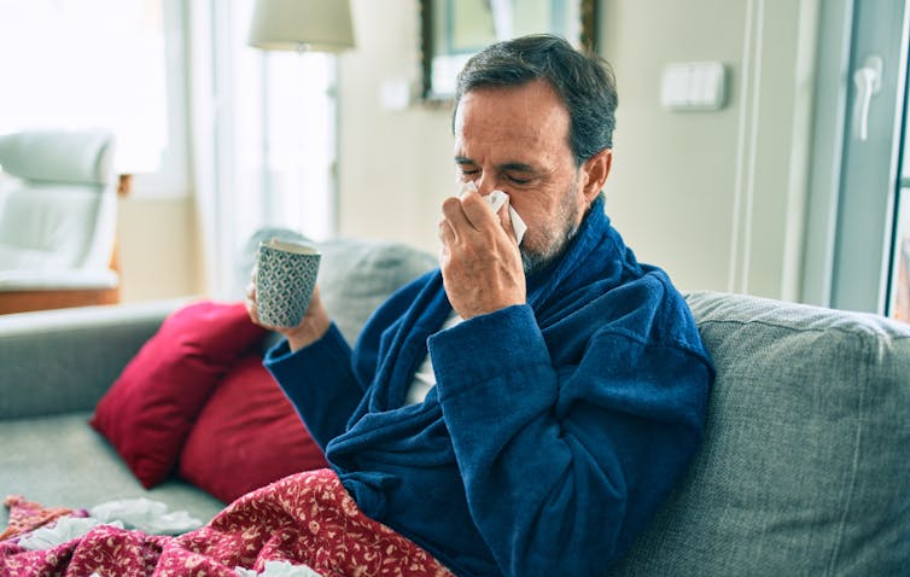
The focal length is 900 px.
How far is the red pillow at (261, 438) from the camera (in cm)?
175.2
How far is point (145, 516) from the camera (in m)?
1.53
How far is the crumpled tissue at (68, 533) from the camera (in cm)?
136.9
